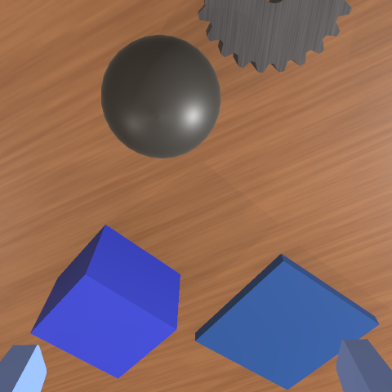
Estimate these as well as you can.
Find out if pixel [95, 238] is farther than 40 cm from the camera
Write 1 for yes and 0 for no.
0
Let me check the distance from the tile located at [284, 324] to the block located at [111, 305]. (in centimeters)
Approximately 10.3 cm
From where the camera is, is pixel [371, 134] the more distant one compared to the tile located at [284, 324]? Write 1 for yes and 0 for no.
0
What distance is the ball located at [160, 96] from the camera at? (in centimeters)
Approximately 11.4 cm
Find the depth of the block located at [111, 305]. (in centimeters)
Approximately 16.1 cm
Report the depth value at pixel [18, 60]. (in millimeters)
Approximately 149 mm
